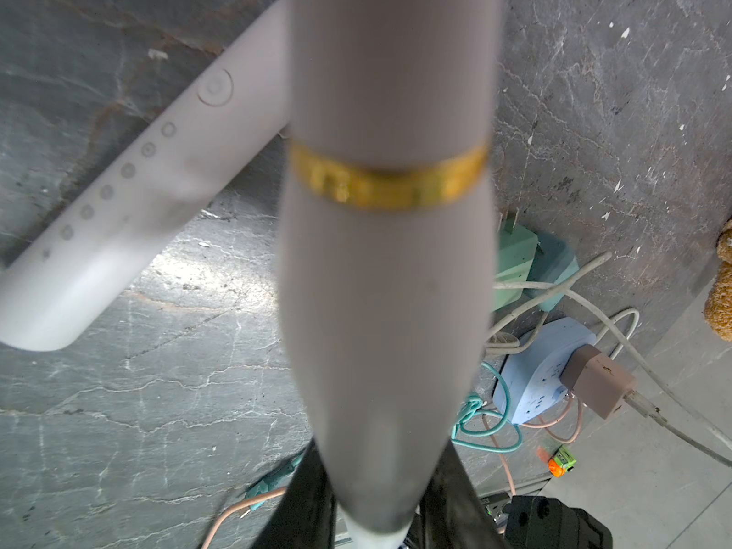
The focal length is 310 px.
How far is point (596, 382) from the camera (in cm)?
26.8
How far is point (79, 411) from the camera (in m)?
0.128
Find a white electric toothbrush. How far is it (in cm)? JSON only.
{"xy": [202, 140], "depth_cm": 8.7}
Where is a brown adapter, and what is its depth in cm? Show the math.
Pixel: (594, 378)
Opposite edges: (580, 400), (613, 360)
Span in pixels = sqrt((613 - 580)^2 + (400 - 360)^2) = 52 px
True span ≈ 4.4 cm
Depth = focal length * true span / span in pixels = 310 * 4.4 / 52 = 26.2 cm
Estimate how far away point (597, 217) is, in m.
0.257
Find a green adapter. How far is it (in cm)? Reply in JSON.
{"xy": [517, 240], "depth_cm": 17.8}
